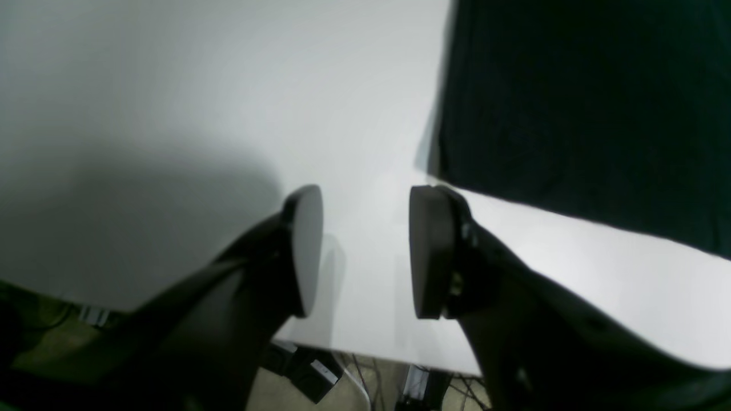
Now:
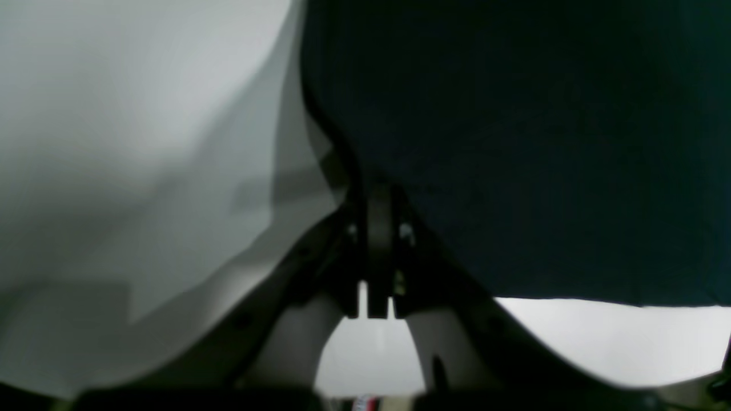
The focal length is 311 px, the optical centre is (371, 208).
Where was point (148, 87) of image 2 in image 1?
[326, 128]
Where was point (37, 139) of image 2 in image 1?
[259, 159]
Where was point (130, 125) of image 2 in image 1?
[313, 152]
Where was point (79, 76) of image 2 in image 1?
[286, 120]
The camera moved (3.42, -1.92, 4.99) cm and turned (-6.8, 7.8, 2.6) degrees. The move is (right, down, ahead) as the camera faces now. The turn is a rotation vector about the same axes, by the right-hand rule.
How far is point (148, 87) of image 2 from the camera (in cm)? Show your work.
In image 1: (326, 128)
Lens distortion: small
With the camera's turn undone = (326, 128) rotated by (6.8, -7.8, -2.6) degrees = (274, 87)
Shift in x = 274 - 148 = 126 px
Pixels from centre = 274 - 371 = -97 px
Depth = (focal length × move right - pixels from centre × move ahead) / shift = (311 × 3.42 - (-97) × 4.99) / 126 = (1063.62 - (-484.03)) / 126 = 1547.65 / 126 = 12.3 cm
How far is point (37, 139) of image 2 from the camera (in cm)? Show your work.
In image 1: (259, 159)
Lens distortion: too large to triangulate
Depth ≈ 11.2 cm
